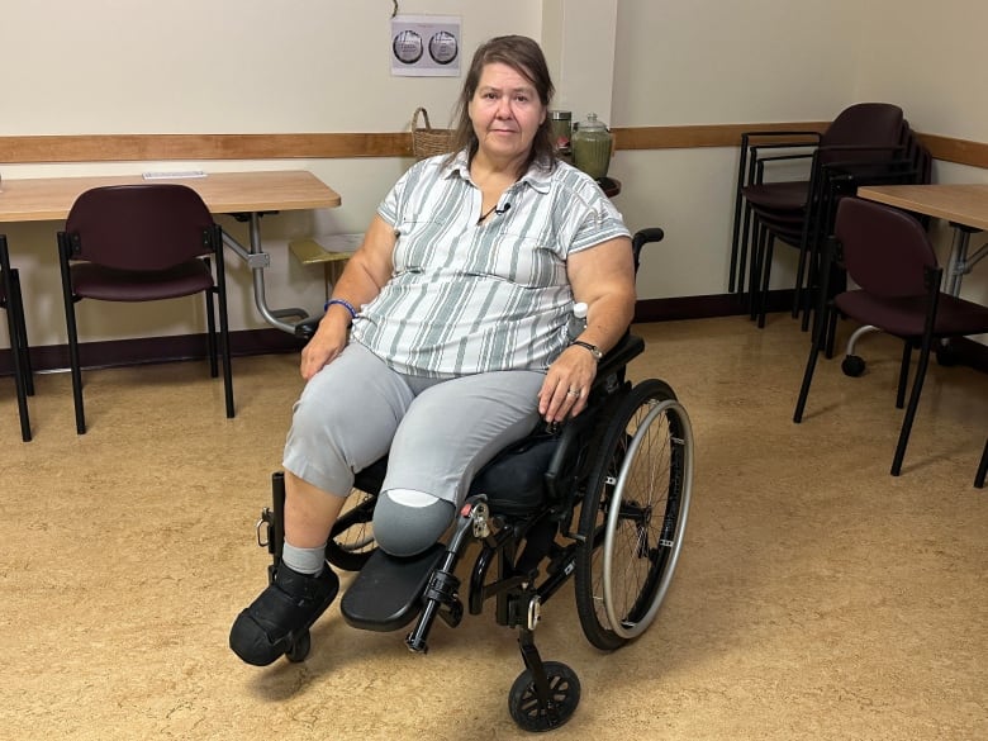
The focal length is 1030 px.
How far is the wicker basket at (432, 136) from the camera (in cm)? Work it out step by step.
Edges: (422, 106), (422, 160)
True size: about 18.8 cm
Apparent size = 160 - 106 = 54 px
Depth = focal length * true size / apparent size = 1030 * 18.8 / 54 = 358.6 cm
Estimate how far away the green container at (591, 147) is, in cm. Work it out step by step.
Edges: (593, 113), (593, 178)
True size: about 23.2 cm
Apparent size = 178 - 113 = 65 px
Depth = focal length * true size / apparent size = 1030 * 23.2 / 65 = 367.6 cm
